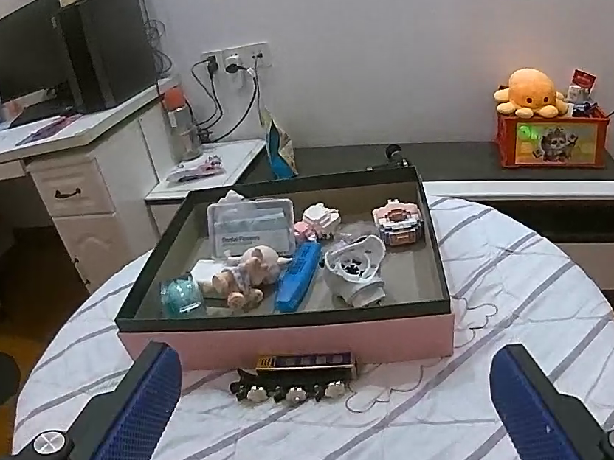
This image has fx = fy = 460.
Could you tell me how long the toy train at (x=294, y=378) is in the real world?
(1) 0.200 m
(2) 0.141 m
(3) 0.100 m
3
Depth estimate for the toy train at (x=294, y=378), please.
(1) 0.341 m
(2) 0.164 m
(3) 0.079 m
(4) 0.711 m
1
